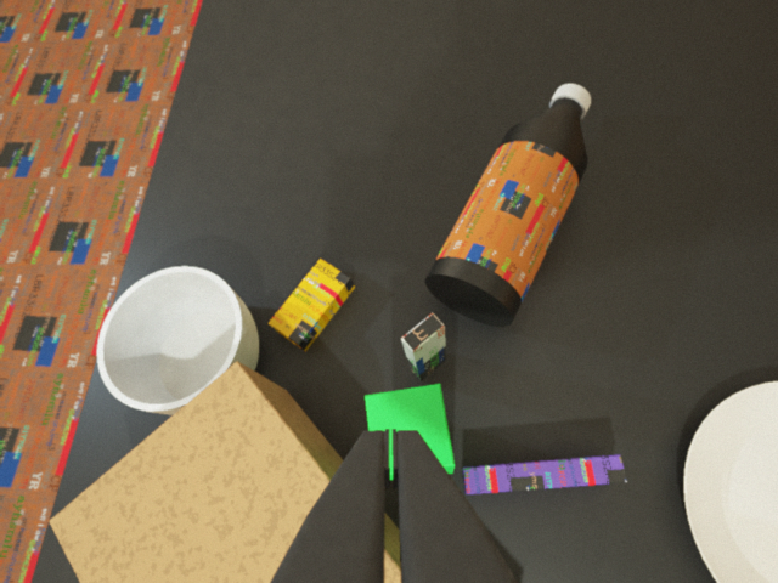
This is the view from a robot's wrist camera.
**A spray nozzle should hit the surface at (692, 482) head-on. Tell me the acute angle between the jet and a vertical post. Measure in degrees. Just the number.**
34

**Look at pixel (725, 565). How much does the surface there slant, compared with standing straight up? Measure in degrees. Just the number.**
61

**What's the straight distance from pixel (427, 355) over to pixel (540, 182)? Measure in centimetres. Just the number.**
15

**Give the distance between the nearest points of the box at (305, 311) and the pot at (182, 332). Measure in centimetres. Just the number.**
1

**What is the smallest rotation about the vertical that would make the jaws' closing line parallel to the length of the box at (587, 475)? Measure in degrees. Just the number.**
3

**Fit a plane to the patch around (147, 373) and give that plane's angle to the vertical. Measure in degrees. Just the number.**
15

